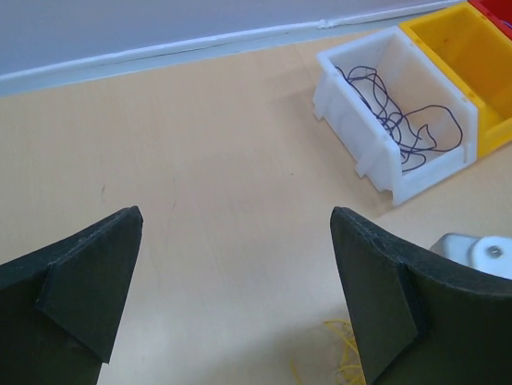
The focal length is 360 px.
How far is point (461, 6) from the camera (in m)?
0.461
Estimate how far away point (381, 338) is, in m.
0.097
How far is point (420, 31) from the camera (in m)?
0.453
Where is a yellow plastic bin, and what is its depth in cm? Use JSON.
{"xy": [493, 72], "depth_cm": 46.2}
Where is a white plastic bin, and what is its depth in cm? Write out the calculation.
Position in the image: (416, 83)
Edge pixels: (346, 43), (443, 178)
Span in the image = √((443 − 346)² + (178 − 43)²) = 166 px
Real span ≈ 18.4 cm
Distance = focal length × real span / span in the image = 360 × 18.4 / 166 = 39.9 cm
